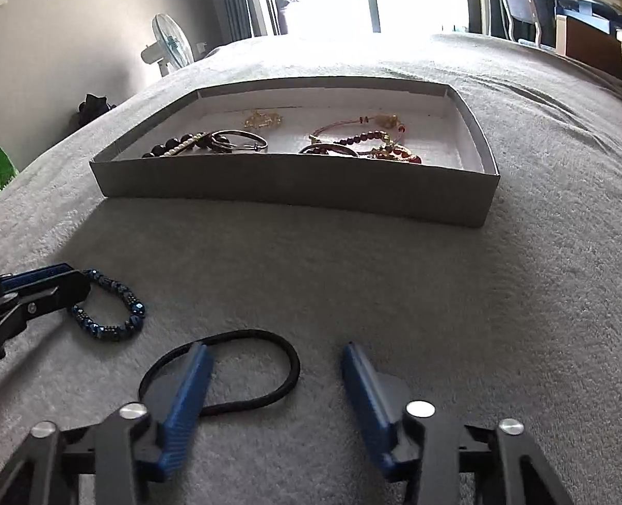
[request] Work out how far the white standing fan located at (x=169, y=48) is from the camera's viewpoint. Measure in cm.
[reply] 136.4 cm
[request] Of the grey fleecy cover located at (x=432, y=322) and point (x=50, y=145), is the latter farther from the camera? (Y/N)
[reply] Y
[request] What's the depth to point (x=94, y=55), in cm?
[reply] 114.2 cm
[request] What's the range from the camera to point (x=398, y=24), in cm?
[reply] 204.1 cm
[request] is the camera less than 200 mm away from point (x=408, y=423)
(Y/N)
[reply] Y
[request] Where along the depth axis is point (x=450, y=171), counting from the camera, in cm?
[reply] 14.6 cm
